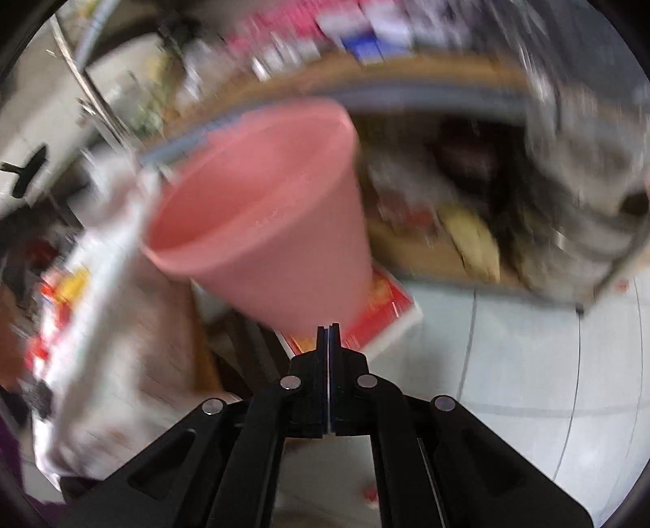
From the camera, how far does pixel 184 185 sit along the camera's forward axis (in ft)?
0.817

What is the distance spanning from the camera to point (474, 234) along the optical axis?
0.408m

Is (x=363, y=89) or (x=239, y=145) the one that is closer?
(x=363, y=89)

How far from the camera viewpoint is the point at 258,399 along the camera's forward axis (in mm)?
67

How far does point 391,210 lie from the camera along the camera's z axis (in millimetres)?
509

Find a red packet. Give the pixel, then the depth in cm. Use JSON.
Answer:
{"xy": [382, 300], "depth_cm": 32.9}

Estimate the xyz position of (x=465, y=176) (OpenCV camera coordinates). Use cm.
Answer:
(28.2, -18.4, 42.7)

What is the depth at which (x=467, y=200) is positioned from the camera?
1.417 feet

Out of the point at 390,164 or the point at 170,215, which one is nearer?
the point at 170,215

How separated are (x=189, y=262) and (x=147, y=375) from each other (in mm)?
90

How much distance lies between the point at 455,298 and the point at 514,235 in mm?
216

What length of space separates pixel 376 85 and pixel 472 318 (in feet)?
1.644

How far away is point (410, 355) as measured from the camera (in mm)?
497

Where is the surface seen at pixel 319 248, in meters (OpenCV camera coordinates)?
(-0.005, -0.013, 0.171)

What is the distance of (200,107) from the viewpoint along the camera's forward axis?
324 millimetres

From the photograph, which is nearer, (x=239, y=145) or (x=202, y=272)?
(x=202, y=272)

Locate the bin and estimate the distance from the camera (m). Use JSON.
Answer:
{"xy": [276, 211], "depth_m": 0.130}

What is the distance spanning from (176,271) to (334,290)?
13.5 cm

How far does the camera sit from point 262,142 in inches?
10.45
